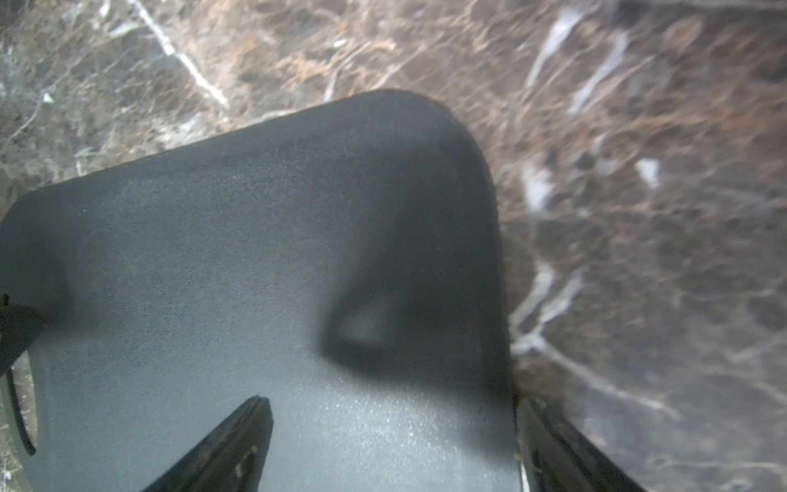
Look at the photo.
### left or right of the gripper, the board at 214,255?
Left, no doubt.

### Which way, up or down in the wrist camera picture, should the jaws move so they point straight at the board at 214,255?
Up.

### fingertips to the board at 214,255, forward component along the approach axis only?
1.6 inches more.

